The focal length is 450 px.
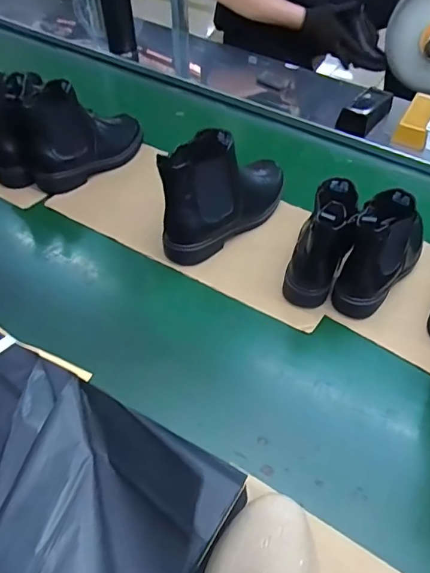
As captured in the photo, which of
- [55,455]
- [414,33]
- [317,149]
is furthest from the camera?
[414,33]

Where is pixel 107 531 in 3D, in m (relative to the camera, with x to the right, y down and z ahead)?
(-0.087, 0.199, 0.358)

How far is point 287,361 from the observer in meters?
0.63

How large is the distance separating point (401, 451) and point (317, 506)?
0.414 ft

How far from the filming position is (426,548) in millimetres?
478

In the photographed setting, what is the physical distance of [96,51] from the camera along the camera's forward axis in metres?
1.30

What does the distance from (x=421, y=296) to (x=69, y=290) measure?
543 millimetres

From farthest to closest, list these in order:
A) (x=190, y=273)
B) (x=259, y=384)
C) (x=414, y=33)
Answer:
1. (x=414, y=33)
2. (x=190, y=273)
3. (x=259, y=384)

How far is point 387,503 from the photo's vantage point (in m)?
0.49

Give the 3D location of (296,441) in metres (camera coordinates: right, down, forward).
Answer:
(0.098, 0.188, 0.528)

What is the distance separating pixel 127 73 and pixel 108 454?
42.43 inches

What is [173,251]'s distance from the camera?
2.384ft

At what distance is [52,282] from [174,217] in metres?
0.21

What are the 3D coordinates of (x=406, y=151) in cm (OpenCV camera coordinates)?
(39.8, -27.7, 93.7)

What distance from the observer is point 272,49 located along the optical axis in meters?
1.41

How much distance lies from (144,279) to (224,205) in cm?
17.1

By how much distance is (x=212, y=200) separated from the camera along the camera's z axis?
70.6cm

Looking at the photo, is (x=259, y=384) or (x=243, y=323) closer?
(x=259, y=384)

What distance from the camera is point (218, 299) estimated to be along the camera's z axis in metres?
0.71

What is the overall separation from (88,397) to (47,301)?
0.29m

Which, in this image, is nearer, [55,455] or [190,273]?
[55,455]

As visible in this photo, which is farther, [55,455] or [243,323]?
[243,323]

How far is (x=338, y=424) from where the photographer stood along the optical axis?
542mm
